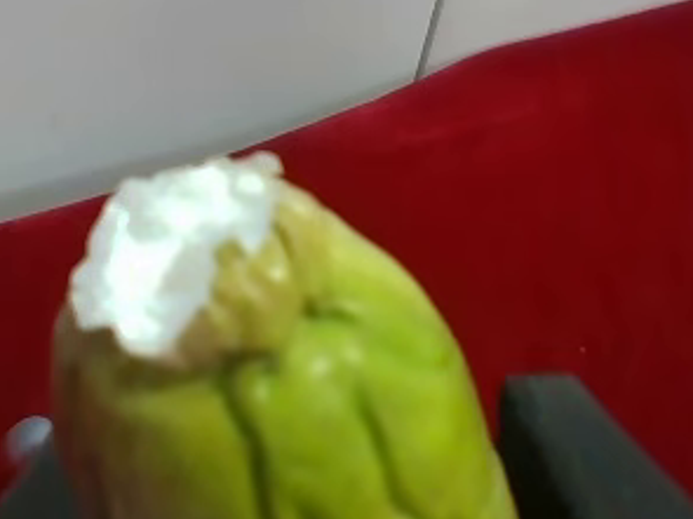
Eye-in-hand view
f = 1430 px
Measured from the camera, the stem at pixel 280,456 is 7.8 centimeters away.
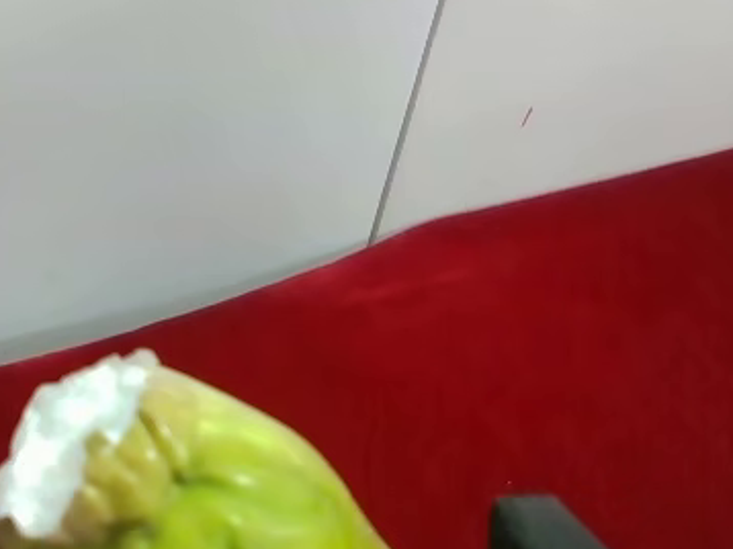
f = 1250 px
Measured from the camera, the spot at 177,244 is 56.6 centimeters away.
